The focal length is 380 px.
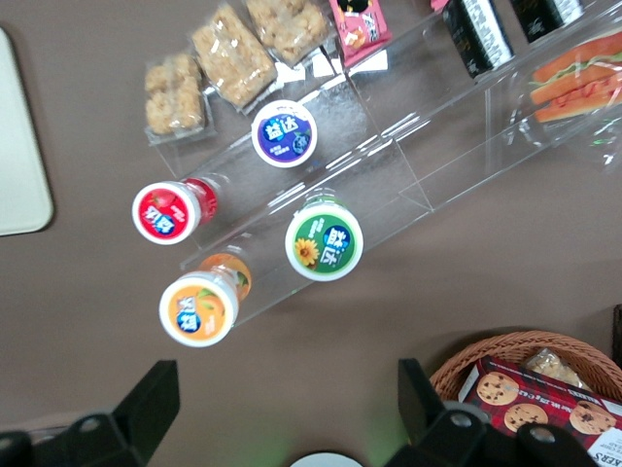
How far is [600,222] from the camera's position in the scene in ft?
1.587

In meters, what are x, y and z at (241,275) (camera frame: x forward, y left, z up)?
(0.332, 0.065, -0.037)

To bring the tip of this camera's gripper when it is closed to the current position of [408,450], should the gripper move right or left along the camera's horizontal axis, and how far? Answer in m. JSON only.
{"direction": "right", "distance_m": 0.029}

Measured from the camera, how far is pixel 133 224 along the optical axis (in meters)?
0.501

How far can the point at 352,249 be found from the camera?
0.263 meters

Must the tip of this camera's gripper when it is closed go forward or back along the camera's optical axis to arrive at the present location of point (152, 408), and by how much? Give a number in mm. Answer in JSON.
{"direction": "back", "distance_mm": 39}

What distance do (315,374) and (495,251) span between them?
0.983ft

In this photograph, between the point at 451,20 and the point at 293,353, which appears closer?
the point at 451,20

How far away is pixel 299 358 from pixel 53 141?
438mm

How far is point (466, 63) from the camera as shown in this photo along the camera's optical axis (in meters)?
0.359

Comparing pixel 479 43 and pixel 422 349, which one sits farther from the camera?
pixel 422 349

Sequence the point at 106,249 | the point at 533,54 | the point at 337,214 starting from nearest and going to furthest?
the point at 337,214, the point at 533,54, the point at 106,249

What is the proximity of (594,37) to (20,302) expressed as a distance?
0.710 metres

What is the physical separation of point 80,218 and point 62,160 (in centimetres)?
7.9

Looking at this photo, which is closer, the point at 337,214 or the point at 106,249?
the point at 337,214

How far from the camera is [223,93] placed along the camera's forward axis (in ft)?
1.413

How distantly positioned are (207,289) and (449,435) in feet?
0.695

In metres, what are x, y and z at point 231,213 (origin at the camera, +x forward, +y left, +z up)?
(0.494, 0.110, 0.027)

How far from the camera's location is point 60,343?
536 mm

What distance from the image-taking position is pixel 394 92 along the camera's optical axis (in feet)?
1.513

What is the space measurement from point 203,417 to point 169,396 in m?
0.489

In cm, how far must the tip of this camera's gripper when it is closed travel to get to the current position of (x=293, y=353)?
39.3

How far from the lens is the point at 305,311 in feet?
1.697

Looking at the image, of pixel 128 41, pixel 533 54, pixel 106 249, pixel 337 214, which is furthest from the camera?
pixel 106 249

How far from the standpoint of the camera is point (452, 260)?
0.499 m

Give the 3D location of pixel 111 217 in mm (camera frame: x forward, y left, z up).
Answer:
(500, 274, 22)

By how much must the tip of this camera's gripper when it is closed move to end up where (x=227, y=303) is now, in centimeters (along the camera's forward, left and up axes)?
(11.8, 5.4, 0.3)
